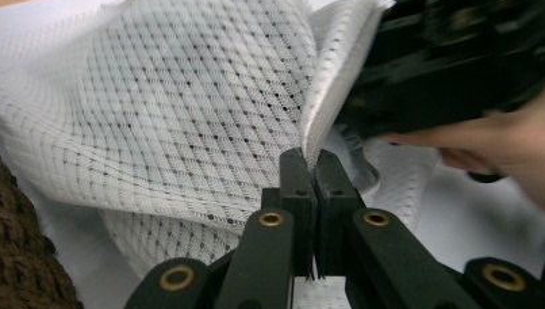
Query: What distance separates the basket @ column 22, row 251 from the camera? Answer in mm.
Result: 130 millimetres
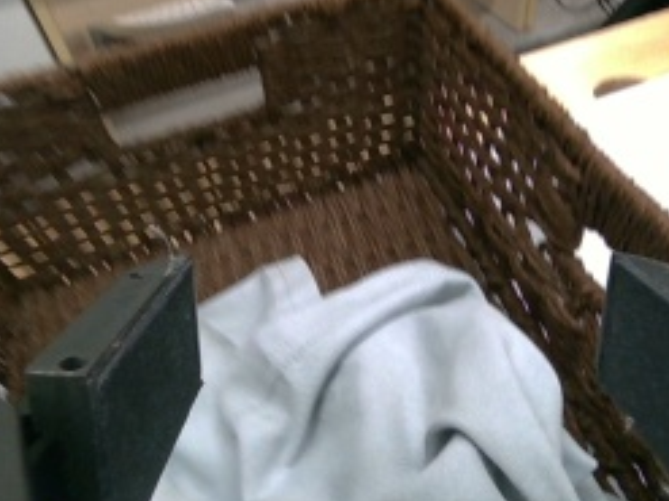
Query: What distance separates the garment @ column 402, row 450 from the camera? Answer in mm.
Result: 134 millimetres
